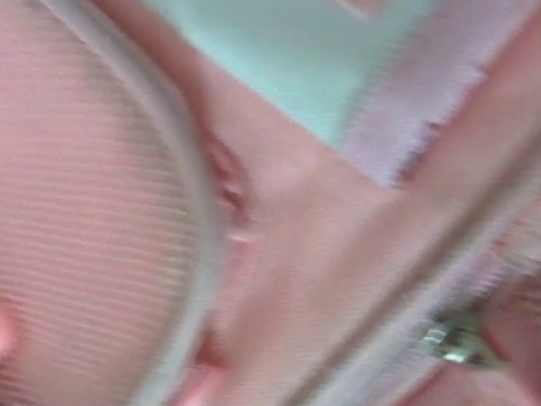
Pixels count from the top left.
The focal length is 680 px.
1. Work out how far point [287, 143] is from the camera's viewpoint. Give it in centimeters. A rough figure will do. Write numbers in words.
thirteen centimetres
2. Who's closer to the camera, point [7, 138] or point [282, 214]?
point [282, 214]
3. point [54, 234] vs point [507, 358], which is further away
point [54, 234]
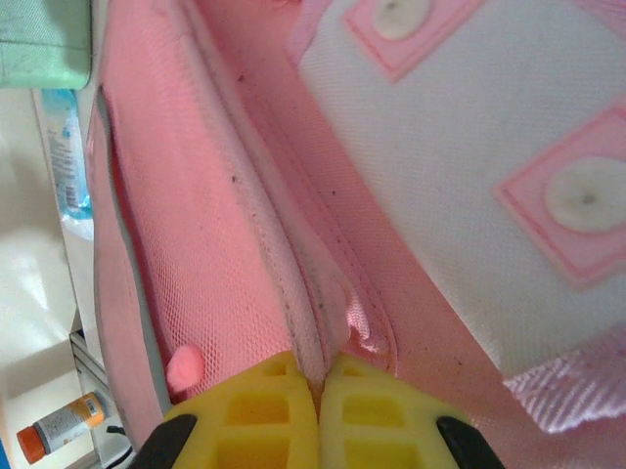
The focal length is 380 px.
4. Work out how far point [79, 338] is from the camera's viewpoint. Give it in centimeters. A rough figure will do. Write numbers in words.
sixty-four centimetres
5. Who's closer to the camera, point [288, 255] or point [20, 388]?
point [288, 255]
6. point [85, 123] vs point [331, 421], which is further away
point [85, 123]
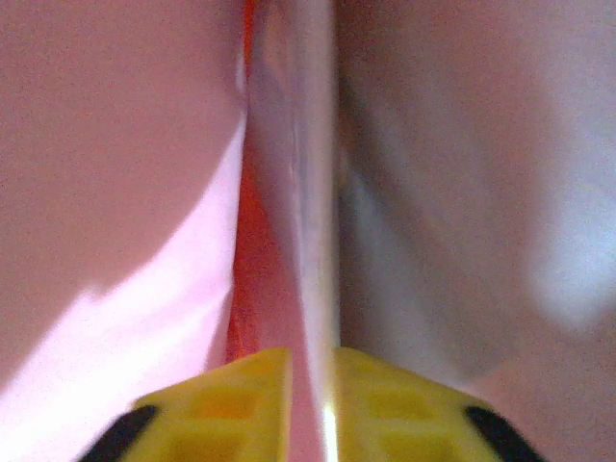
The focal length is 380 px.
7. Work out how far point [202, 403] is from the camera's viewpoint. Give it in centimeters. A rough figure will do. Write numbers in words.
seven centimetres
